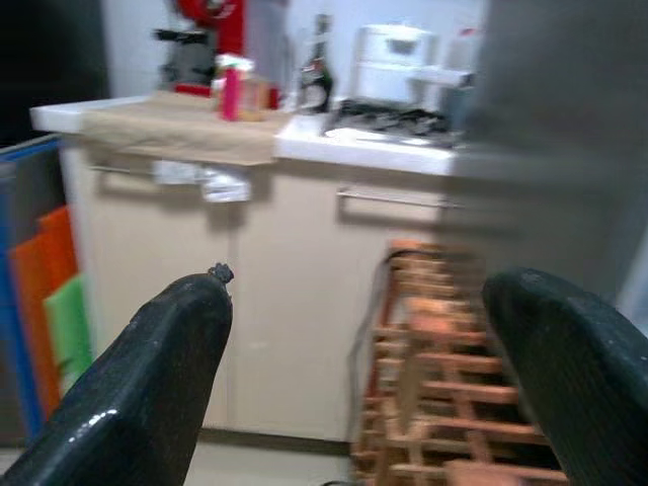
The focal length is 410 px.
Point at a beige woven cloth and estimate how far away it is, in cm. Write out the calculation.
Pixel: (178, 127)
Opposite edges: (83, 115), (272, 138)
Span in the image = √((272 − 83)² + (138 − 115)²) = 190 px
Real span ≈ 31.3 cm
Depth = focal length × real span / span in the image = 410 × 31.3 / 190 = 67.5 cm
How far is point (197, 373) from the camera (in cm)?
8.1
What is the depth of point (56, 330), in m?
0.786
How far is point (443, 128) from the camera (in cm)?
86.4
